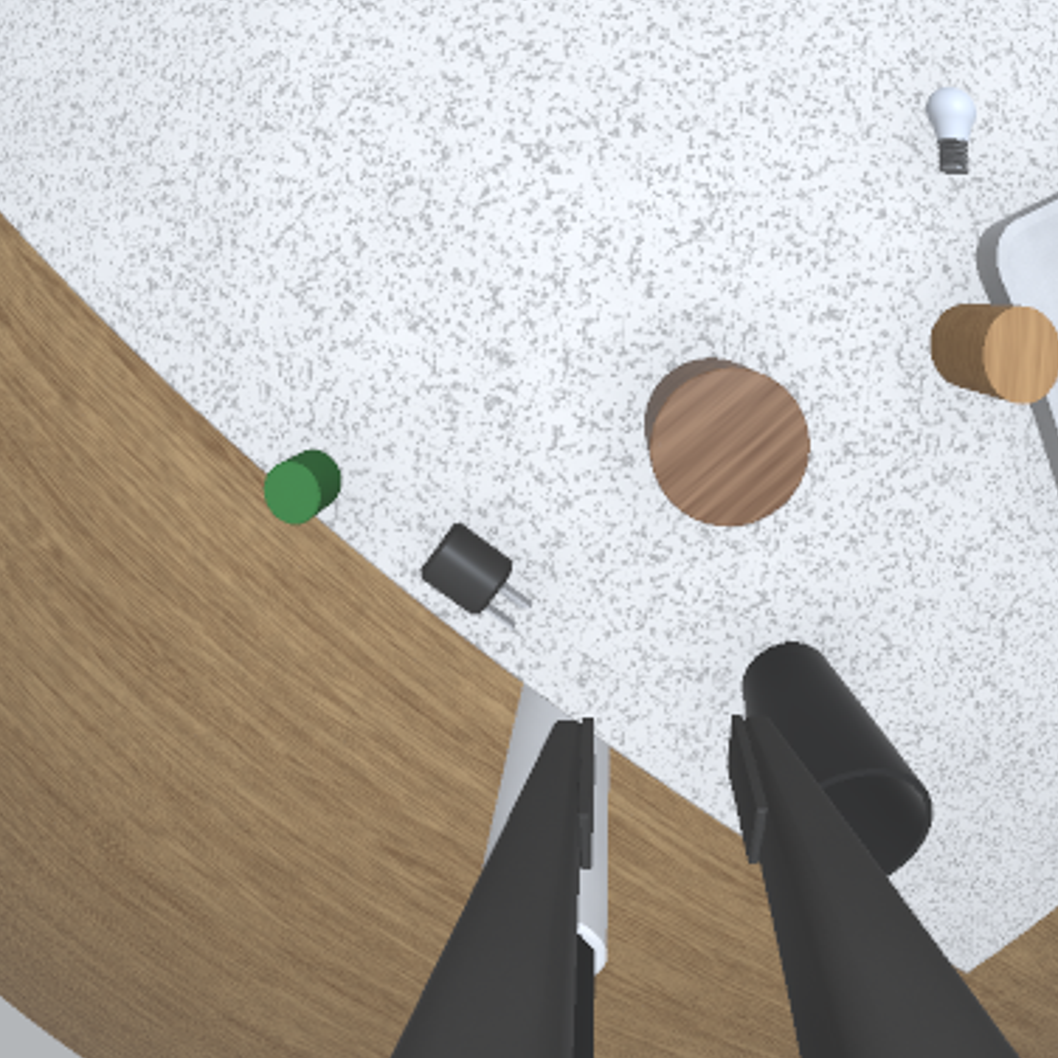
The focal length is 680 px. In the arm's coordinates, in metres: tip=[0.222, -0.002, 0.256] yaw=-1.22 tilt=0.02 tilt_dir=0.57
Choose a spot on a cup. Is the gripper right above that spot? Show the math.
Cup: at (842, 749)
Spot straight below the gripper: (638, 516)
Offset right in the picture ≈ 0.070 m
Offset up in the picture ≈ -0.056 m
Picture right, in the arm's axes = (cos(yaw), sin(yaw)) = (cos(-1.22), sin(-1.22)) = (0.344, -0.939)
Picture up, in the arm's axes = (-sin(yaw), cos(yaw)) = (0.939, 0.344)
Move = offset right · picture right + offset up · picture up = 0.070 · (0.344, -0.939) + (-0.056) · (0.939, 0.344) = (-0.029, -0.085) m
New position = tip + move = (0.222, -0.002) + (-0.029, -0.085) = (0.193, -0.087) m
Length of the move = √((-0.029)² + (-0.085)²) = 0.090 m
Lined up (within 0.02 m)? 0.090 ≥ 0.02, so no
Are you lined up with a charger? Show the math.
Charger: at (471, 575)
Spot straight below the gripper: (638, 516)
Offset right in the picture ≈ -0.070 m
Offset up in the picture ≈ -0.017 m
Picture right, in the arm's axes = (cos(yaw), sin(yaw)) = (cos(-1.22), sin(-1.22)) = (0.344, -0.939)
Picture up, in the arm's axes = (-sin(yaw), cos(yaw)) = (0.939, 0.344)
Move = offset right · picture right + offset up · picture up = -0.070 · (0.344, -0.939) + (-0.017) · (0.939, 0.344) = (-0.040, 0.060) m
New position = tip + move = (0.222, -0.002) + (-0.040, 0.060) = (0.182, 0.058) m
Length of the move = √((-0.040)² + 0.060²) = 0.072 m
Lined up (within 0.02 m)? 0.072 ≥ 0.02, so no
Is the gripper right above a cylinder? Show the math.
Cylinder: at (724, 443)
Spot straight below the gripper: (638, 516)
Offset right in the picture ≈ 0.029 m
Offset up in the picture ≈ 0.044 m
Picture right, in the arm's axes = (cos(yaw), sin(yaw)) = (cos(-1.22), sin(-1.22)) = (0.344, -0.939)
Picture up, in the arm's axes = (-sin(yaw), cos(yaw)) = (0.939, 0.344)
Move = offset right · picture right + offset up · picture up = 0.029 · (0.344, -0.939) + 0.044 · (0.939, 0.344) = (0.051, -0.012) m
New position = tip + move = (0.222, -0.002) + (0.051, -0.012) = (0.273, -0.014) m
Length of the move = √(0.051² + (-0.012)²) = 0.052 m
Lined up (within 0.02 m)? 0.052 ≥ 0.02, so no
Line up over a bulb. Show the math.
Bulb: at (952, 128)
Spot straight below the gripper: (638, 516)
Offset right in the picture ≈ 0.132 m
Offset up in the picture ≈ 0.177 m
Picture right, in the arm's axes = (cos(yaw), sin(yaw)) = (cos(-1.22), sin(-1.22)) = (0.344, -0.939)
Picture up, in the arm's axes = (-sin(yaw), cos(yaw)) = (0.939, 0.344)
Move = offset right · picture right + offset up · picture up = 0.132 · (0.344, -0.939) + 0.177 · (0.939, 0.344) = (0.212, -0.063) m
New position = tip + move = (0.222, -0.002) + (0.212, -0.063) = (0.434, -0.065) m
Length of the move = √(0.212² + (-0.063)²) = 0.221 m
Lined up to begin with (within 0.02 m)? 0.221 ≥ 0.02, so no
